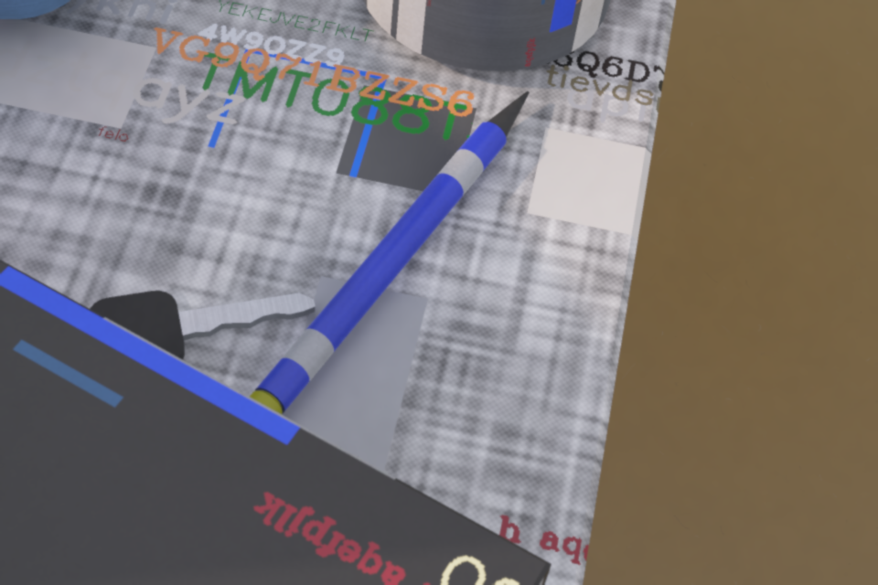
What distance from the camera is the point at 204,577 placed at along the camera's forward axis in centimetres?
24.5

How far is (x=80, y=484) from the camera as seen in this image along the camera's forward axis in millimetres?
253

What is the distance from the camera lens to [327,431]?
35.5cm

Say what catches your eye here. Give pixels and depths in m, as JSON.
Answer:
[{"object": "key", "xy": [180, 326], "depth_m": 0.365}]

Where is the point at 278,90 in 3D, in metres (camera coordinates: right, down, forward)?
(-0.044, -0.056, 0.415)

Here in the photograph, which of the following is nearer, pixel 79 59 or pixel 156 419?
pixel 156 419

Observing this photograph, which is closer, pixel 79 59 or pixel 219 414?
pixel 219 414

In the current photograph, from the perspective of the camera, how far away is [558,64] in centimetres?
42.9

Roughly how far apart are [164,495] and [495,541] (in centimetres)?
5.6

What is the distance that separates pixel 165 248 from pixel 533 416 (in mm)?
102

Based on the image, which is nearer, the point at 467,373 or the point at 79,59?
the point at 467,373

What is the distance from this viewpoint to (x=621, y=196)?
403mm

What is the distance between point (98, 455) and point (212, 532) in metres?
0.02

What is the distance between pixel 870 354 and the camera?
3.711 ft

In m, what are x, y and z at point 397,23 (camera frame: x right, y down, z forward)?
(-0.011, -0.074, 0.416)

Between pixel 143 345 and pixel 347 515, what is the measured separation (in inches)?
1.94

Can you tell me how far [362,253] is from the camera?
386 millimetres

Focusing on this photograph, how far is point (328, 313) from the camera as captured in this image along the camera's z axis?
1.194 ft
